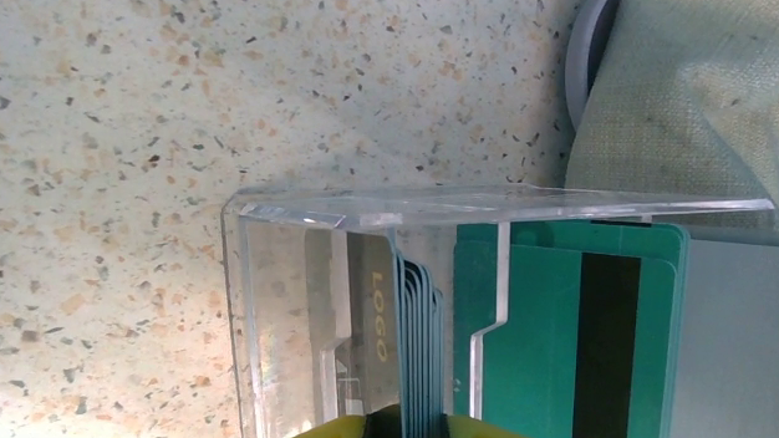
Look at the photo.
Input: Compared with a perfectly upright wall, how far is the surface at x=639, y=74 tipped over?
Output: About 19 degrees.
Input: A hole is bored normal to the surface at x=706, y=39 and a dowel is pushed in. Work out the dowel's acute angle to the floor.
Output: About 42 degrees.
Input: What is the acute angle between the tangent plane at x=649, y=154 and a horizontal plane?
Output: About 62 degrees.
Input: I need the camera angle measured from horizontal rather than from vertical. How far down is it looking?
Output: About 68 degrees.
